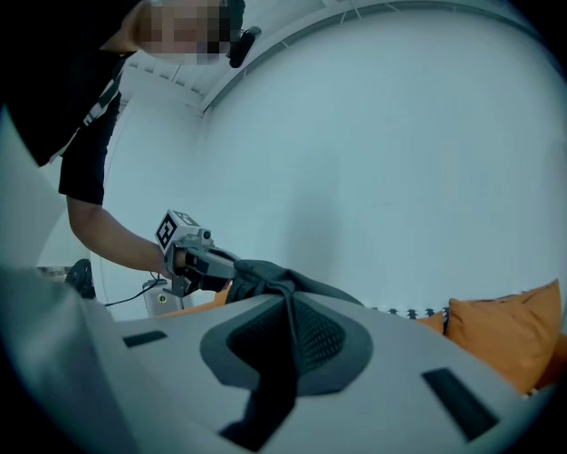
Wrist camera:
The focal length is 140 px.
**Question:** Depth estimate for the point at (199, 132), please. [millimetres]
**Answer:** 1459 mm

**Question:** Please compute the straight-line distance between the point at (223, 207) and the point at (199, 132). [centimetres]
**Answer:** 135.2 cm

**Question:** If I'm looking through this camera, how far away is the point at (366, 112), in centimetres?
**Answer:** 43.5 cm

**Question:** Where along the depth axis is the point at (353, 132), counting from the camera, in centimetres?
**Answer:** 47.4 cm

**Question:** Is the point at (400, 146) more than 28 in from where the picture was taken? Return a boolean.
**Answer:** false

